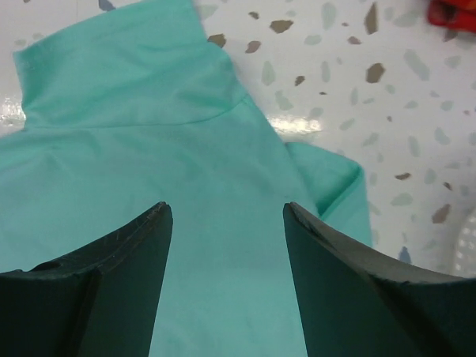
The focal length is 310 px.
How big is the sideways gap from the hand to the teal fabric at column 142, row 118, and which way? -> 0.071 m to the left to line up with the teal fabric.
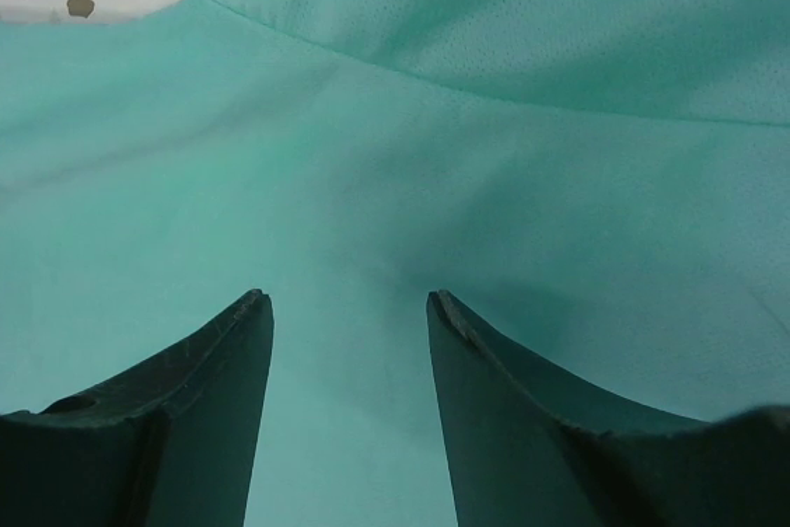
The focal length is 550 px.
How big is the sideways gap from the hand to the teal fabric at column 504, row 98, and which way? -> 0.043 m to the right to line up with the teal fabric.
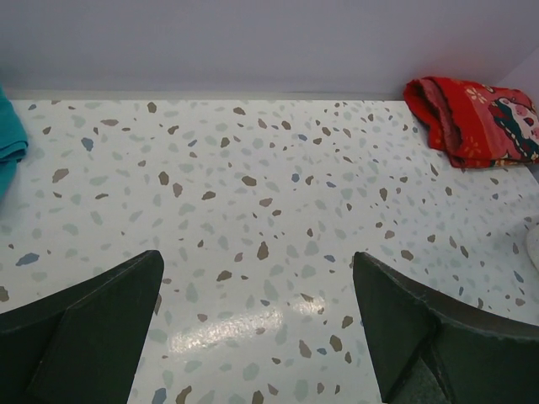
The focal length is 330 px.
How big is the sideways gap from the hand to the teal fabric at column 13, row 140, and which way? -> 0.280 m to the left to line up with the teal fabric.
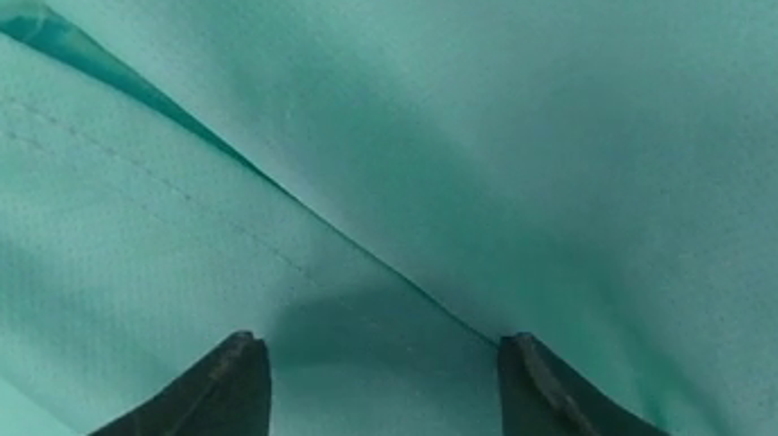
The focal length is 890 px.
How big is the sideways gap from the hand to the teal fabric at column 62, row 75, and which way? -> 0.055 m to the left to line up with the teal fabric at column 62, row 75.
